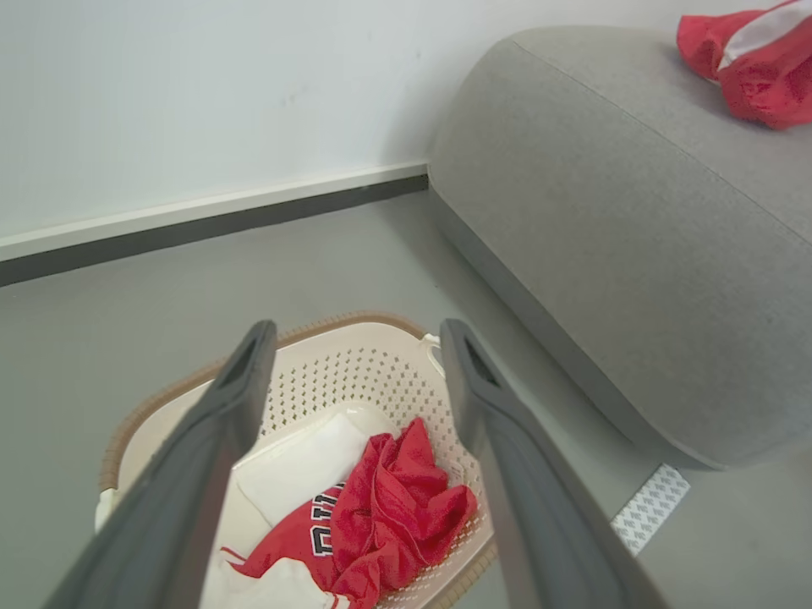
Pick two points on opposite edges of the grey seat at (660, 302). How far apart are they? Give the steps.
True span ≈ 48.6 cm
Edge pixels: (660, 32), (660, 456)
Span in the image = 456 - 32 = 424 px
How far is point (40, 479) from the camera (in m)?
0.375
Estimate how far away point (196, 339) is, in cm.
49.8
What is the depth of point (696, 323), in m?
0.365
